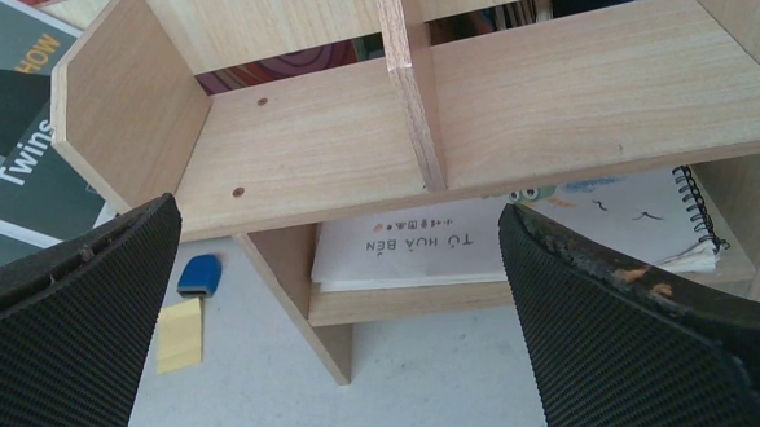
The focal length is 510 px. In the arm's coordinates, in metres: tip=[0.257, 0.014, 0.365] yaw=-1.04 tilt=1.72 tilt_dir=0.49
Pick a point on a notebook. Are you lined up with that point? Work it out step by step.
Notebook: pixel (449, 237)
Going straight down, the gripper lands at: (414, 379)
Gap right in the image ≈ 0.021 m
Gap up in the image ≈ 0.155 m
Image right, in the arm's axes = (cos(yaw), sin(yaw)) = (cos(-1.04), sin(-1.04)) = (0.506, -0.862)
Image up, in the arm's axes = (-sin(yaw), cos(yaw)) = (0.862, 0.506)
Move = gap right × image right + gap up × image up = 0.021 × (0.506, -0.862) + 0.155 × (0.862, 0.506) = (0.144, 0.060) m
Goal = tip + move = (0.257, 0.014) + (0.144, 0.060) = (0.401, 0.074) m
Length of the move = √(0.144² + 0.060²) = 0.156 m
Lined up (within 0.02 m)? 0.156 ≥ 0.02, so no
